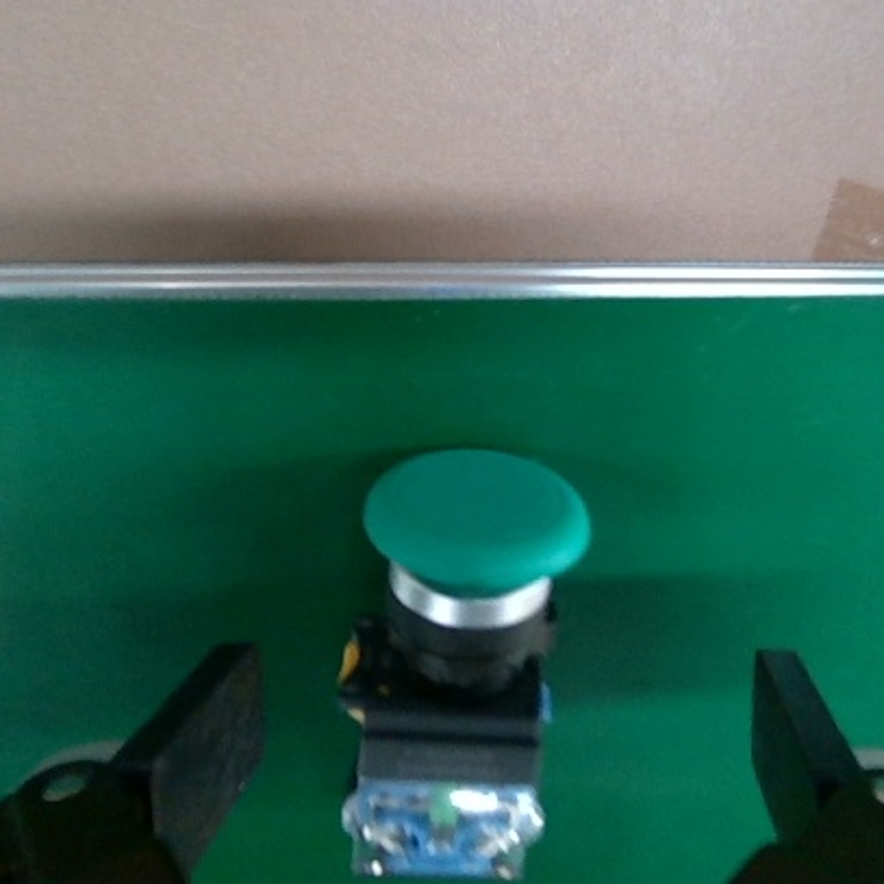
To face the green-capped button at (468,648) head-on, the hand should translate 0.3 inches left and 0.6 inches up.
